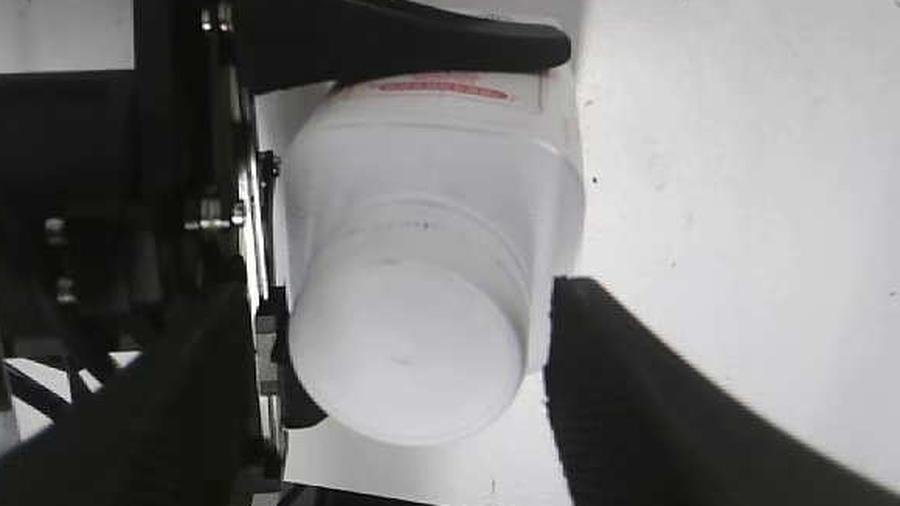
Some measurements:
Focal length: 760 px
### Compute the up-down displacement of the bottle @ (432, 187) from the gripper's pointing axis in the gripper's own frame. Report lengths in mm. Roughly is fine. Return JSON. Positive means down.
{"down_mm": -20}

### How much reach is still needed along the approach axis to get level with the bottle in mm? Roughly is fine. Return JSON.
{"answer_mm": 14}

